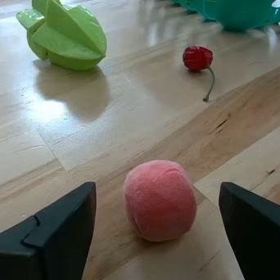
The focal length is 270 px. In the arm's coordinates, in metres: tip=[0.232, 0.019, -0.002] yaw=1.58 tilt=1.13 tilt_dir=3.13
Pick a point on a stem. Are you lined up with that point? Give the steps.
Stem: pixel (212, 73)
Spot straight below the gripper: (163, 195)
Gap right in the image ≈ 0.045 m
Gap up in the image ≈ 0.116 m
Image right, in the arm's axes = (cos(yaw), sin(yaw)) = (cos(1.58), sin(1.58)) = (-0.009, 1.000)
Image up, in the arm's axes = (-sin(yaw), cos(yaw)) = (-1.000, -0.009)
Move = gap right × image right + gap up × image up = 0.045 × (-0.009, 1.000) + 0.116 × (-1.000, -0.009) = (-0.116, 0.044) m
Goal = tip + move = (0.232, 0.019) + (-0.116, 0.044) = (0.116, 0.063) m
Distance to move = √((-0.116)² + 0.044²) = 0.124 m
Lined up (within 0.02 m)? 0.124 ≥ 0.02, so no
